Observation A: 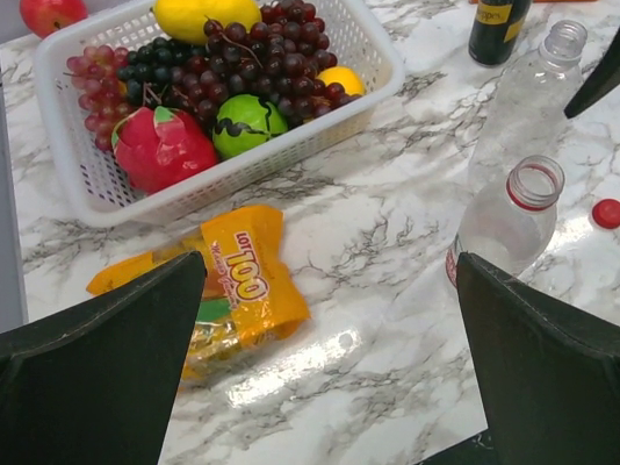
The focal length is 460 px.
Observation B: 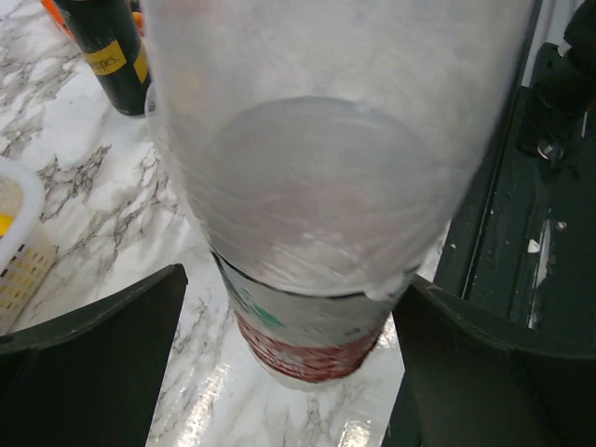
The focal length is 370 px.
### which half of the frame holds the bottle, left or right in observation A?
right

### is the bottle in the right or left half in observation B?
left

